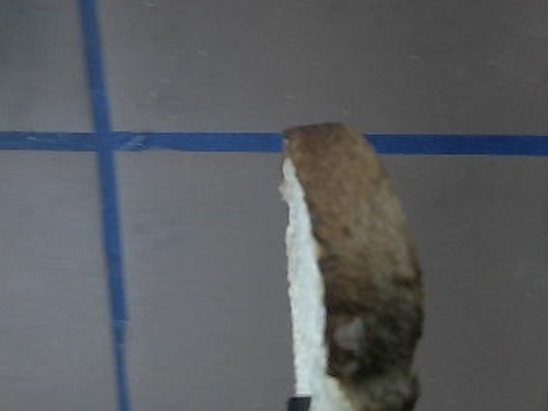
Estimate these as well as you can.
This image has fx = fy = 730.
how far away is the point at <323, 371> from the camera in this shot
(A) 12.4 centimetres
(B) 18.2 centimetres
A

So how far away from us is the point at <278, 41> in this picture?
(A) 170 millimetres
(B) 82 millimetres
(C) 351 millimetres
C

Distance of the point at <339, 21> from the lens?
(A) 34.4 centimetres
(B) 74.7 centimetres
A

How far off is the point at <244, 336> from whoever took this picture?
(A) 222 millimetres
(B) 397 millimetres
B

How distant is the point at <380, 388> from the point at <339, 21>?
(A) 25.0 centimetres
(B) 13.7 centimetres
A

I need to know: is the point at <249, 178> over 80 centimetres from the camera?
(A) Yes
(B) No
B

